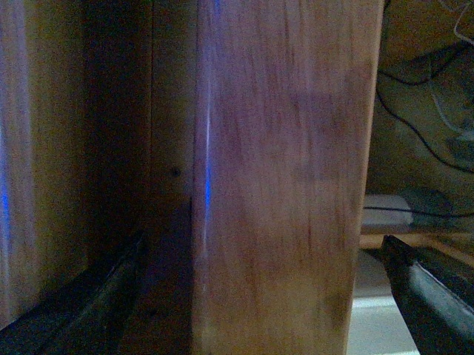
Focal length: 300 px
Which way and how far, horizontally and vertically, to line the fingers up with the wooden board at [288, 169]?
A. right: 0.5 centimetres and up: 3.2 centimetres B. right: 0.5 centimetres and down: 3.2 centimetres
A. right: 0.5 centimetres and up: 3.2 centimetres
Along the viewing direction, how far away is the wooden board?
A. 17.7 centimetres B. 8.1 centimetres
B. 8.1 centimetres
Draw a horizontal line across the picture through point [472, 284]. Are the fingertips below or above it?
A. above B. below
A. above
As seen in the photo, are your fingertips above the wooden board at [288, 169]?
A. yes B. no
B. no
